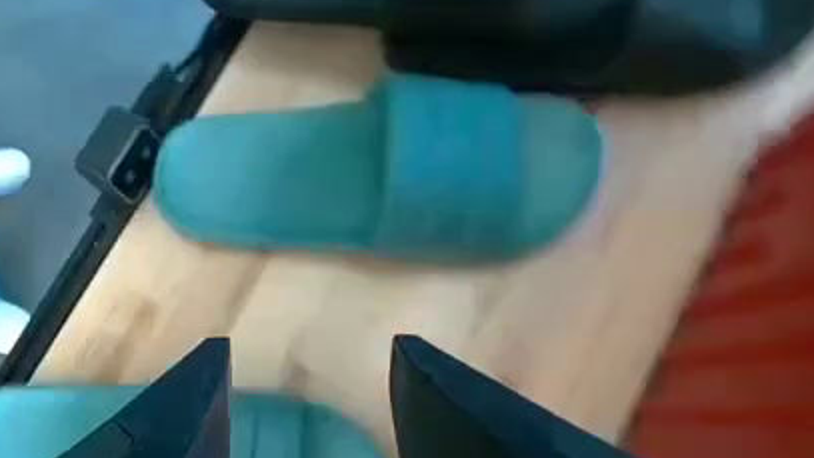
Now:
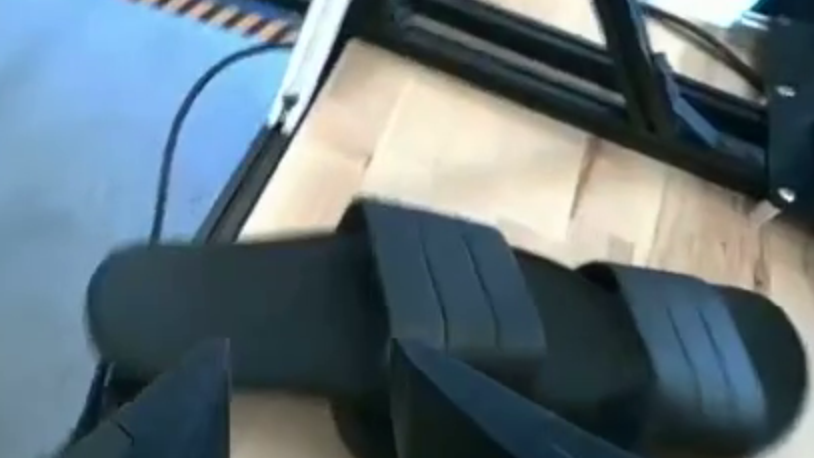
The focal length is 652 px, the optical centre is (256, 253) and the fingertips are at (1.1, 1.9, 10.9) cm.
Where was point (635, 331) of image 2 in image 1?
out of view
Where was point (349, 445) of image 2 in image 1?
[387, 62]
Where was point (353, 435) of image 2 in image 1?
[389, 53]
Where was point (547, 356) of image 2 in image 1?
out of view
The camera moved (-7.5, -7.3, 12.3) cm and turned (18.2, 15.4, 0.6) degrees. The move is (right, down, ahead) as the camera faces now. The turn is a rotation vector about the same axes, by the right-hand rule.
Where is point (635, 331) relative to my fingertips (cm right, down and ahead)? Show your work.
Match in image 1: out of view, so can't triangulate
Depth by eye ≈ 30.7 cm
Right of the camera ≈ 18.0 cm
Down from the camera ≈ 3.7 cm
From the fingertips = (right, down, depth) - fingertips = (18.0, 3.7, 30.7) - (1.1, 1.9, 10.9) = (16.9, 1.8, 19.8) cm
Between the fingers? no
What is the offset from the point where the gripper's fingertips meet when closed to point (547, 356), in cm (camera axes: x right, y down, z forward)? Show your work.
Match in image 1: out of view, so can't triangulate
Depth by eye ≈ 29.6 cm
Right of the camera = (x - centre x) · depth / focal length = (547 - 256) · 29.6 / 652 = 13.2 cm
Down from the camera = (y - centre y) · depth / focal length = (356 - 253) · 29.6 / 652 = 4.7 cm
From the fingertips = (right, down, depth) - fingertips = (13.2, 4.7, 29.6) - (1.1, 1.9, 10.9) = (12.1, 2.8, 18.7) cm
Between the fingers? no
